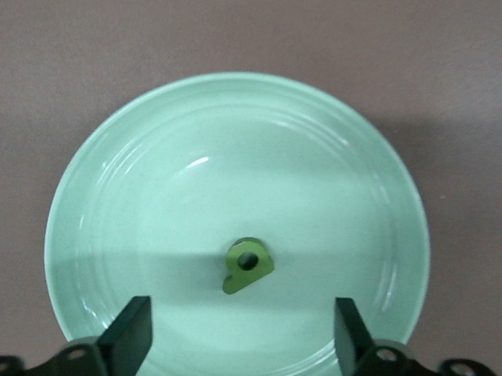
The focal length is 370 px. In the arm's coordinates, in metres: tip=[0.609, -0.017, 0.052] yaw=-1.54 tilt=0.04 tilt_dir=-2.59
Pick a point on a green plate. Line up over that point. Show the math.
Green plate: at (215, 160)
Spot straight below the gripper: (245, 283)
Offset right in the image ≈ -0.016 m
Offset up in the image ≈ 0.070 m
Image right, in the arm's axes = (cos(yaw), sin(yaw)) = (cos(-1.54), sin(-1.54)) = (0.031, -1.000)
Image up, in the arm's axes = (-sin(yaw), cos(yaw)) = (1.000, 0.031)
Move = offset right × image right + offset up × image up = -0.016 × (0.031, -1.000) + 0.070 × (1.000, 0.031) = (0.070, 0.018) m
Target = tip + move = (0.609, -0.017) + (0.070, 0.018) = (0.679, 0.001) m
Length of the move = √(0.070² + 0.018²) = 0.072 m
Lined up before moving (within 0.02 m)? 0.072 ≥ 0.02, so no
